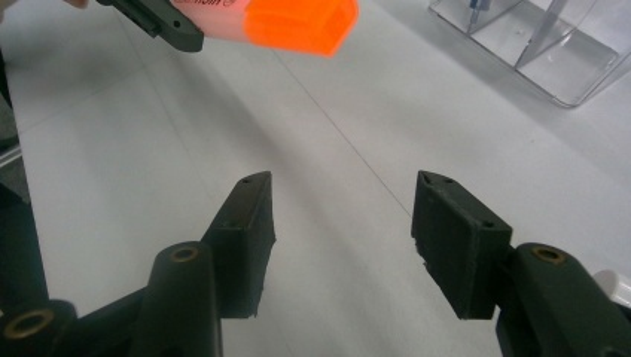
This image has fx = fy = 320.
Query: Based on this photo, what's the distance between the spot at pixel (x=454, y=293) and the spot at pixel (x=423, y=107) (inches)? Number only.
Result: 6.0
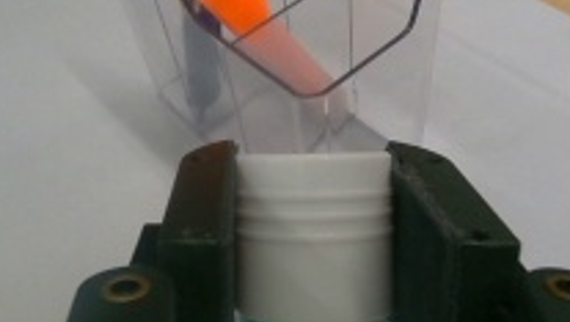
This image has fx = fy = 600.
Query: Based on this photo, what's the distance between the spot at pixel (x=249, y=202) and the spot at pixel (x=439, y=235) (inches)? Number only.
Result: 1.2
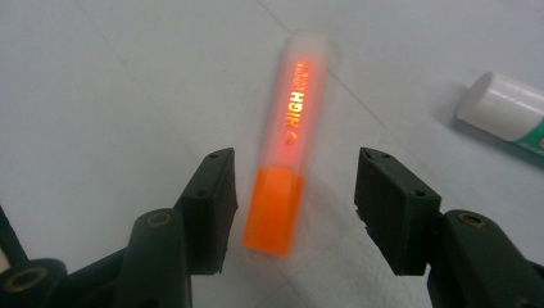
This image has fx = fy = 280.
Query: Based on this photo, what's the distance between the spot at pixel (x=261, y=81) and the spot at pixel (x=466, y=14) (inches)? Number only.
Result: 4.9
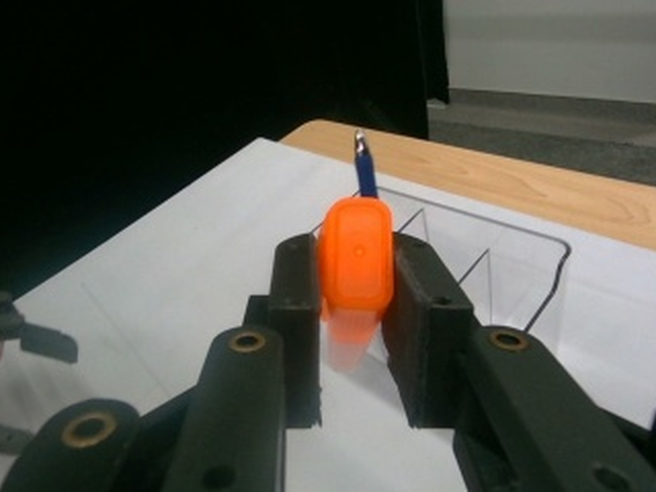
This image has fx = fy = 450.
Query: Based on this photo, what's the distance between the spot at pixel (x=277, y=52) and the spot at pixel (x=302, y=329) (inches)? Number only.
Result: 50.0
